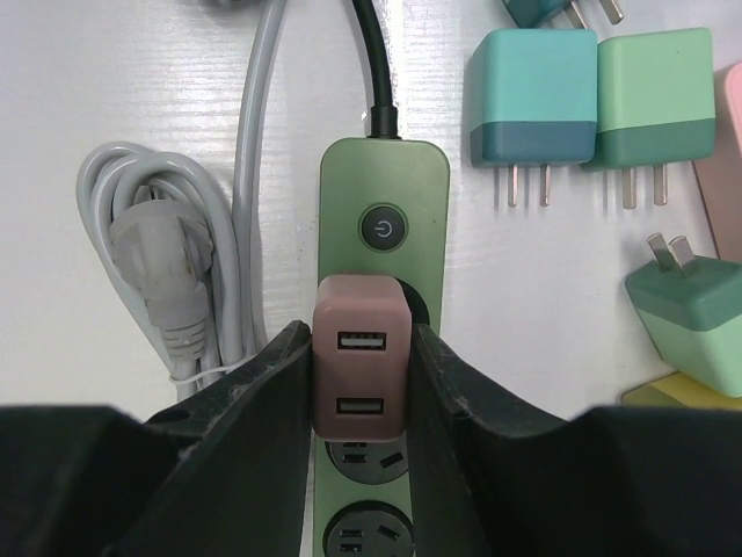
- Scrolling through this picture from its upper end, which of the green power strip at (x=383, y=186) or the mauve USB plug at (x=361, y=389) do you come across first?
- The green power strip.
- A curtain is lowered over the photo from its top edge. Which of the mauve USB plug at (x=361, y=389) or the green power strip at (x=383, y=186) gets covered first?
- The green power strip.
